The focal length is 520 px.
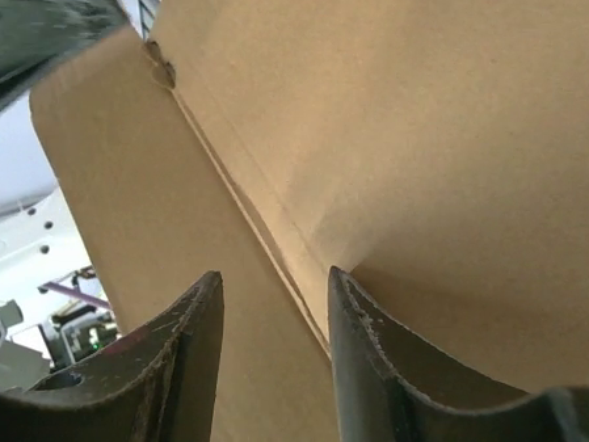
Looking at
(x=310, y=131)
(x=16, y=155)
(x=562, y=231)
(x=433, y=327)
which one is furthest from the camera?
(x=16, y=155)

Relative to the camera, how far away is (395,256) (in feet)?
0.477

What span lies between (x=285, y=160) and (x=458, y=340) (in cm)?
7.8

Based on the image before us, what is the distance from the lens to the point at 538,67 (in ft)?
0.344

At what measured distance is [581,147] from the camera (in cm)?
10.2

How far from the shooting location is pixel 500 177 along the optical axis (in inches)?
4.57

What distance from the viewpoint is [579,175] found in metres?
0.103

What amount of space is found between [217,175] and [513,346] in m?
0.120

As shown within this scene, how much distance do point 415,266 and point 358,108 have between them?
4.7 cm

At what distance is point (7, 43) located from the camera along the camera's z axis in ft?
0.499

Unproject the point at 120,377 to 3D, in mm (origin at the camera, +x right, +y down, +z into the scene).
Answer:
(-25, 23, 75)

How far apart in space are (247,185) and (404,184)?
6.8 centimetres

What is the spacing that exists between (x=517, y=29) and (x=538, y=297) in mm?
58

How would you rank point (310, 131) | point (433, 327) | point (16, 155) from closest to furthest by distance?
point (433, 327), point (310, 131), point (16, 155)

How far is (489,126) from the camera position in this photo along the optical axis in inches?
4.55

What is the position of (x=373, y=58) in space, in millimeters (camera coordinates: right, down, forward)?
(21, -44, 137)

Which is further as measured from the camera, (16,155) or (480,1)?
(16,155)

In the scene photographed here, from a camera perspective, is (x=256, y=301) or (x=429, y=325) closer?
(x=429, y=325)

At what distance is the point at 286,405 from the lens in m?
0.161

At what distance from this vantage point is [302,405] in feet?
0.529

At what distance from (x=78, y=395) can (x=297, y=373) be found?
10.9 cm

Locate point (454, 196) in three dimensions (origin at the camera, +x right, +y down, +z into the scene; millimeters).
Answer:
(39, -6, 127)

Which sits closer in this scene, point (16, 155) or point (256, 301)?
point (256, 301)
